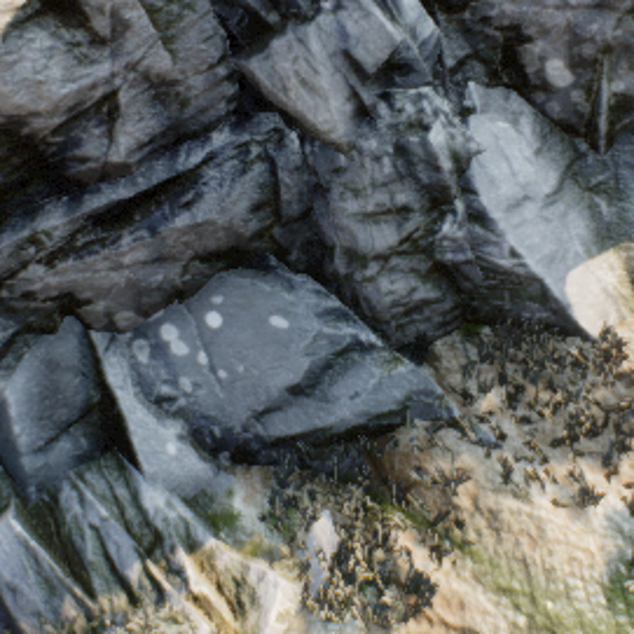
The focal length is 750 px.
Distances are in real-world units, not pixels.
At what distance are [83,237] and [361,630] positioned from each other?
186 inches

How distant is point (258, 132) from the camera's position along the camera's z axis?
807 centimetres

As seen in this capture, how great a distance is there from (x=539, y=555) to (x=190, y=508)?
12.0ft

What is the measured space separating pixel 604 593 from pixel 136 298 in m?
5.72

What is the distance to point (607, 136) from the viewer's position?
9255mm

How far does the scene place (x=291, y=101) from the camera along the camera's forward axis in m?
7.66

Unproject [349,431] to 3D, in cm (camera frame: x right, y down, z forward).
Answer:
(40, 120, 889)

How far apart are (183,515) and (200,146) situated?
392 cm

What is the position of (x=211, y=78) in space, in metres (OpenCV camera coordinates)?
(-1.11, -2.56, 7.69)

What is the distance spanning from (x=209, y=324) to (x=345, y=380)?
169 cm

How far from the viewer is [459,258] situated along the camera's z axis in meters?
8.78

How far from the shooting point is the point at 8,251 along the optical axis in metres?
7.80

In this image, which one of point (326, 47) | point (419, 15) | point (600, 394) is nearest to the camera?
point (326, 47)

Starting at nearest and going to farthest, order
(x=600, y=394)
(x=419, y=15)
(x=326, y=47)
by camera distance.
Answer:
(x=326, y=47), (x=419, y=15), (x=600, y=394)

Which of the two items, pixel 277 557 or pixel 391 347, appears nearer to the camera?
pixel 277 557

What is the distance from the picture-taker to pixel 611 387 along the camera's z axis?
341 inches

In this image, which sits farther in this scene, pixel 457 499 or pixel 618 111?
pixel 618 111

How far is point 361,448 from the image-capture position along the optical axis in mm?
8960

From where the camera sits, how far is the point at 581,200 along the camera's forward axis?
929 centimetres

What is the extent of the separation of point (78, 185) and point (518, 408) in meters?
5.48

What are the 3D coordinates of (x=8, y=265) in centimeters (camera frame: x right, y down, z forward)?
(-316, -60, 796)

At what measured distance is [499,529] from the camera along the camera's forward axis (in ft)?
27.1
